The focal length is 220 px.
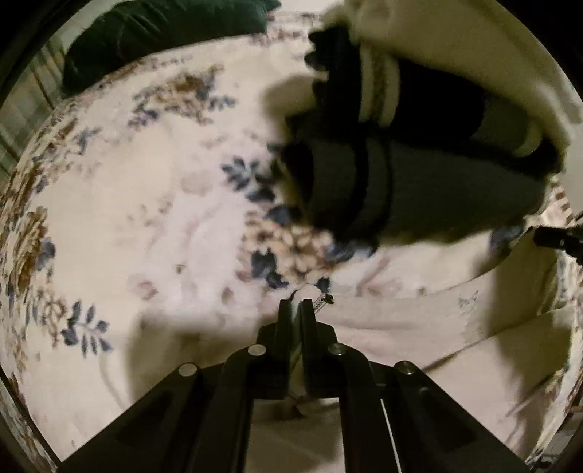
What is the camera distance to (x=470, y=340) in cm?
22.2

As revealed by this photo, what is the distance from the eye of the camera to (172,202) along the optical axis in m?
0.23

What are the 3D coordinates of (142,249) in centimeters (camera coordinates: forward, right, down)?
(21.2, -17.2, 0.9)

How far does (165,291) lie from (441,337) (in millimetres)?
345

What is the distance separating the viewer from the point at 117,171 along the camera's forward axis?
0.809ft

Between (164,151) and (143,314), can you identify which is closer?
(143,314)

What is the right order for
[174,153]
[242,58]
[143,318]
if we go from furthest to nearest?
1. [242,58]
2. [174,153]
3. [143,318]

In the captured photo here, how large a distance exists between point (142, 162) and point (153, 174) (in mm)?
41

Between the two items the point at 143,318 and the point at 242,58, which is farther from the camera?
the point at 242,58

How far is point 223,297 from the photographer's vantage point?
201 millimetres

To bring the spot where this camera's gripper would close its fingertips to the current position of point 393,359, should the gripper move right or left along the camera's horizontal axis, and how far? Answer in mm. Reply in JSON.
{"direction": "right", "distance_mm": 121}

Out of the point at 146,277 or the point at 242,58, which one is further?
the point at 242,58

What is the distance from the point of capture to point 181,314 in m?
0.19

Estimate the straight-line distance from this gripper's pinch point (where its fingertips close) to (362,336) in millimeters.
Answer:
150

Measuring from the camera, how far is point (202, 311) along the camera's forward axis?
19.4cm

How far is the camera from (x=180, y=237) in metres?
0.22

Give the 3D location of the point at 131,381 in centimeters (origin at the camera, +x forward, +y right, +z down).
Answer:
(15.6, -17.6, 15.4)

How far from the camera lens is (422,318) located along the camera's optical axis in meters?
0.24

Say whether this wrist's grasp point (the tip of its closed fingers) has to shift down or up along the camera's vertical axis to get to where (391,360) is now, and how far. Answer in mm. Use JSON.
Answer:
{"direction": "down", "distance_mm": 108}

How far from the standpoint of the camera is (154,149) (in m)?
0.26

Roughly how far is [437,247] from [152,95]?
57.9cm

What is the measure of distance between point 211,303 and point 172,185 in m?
0.15

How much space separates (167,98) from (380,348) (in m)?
0.53

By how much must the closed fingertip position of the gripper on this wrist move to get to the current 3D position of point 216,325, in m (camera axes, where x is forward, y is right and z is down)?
(0.061, -0.072, 0.046)

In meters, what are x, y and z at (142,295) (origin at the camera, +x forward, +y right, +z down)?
(0.194, -0.162, 0.059)

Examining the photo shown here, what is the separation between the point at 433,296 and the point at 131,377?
0.38 metres

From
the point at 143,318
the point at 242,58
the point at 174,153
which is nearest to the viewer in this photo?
the point at 143,318
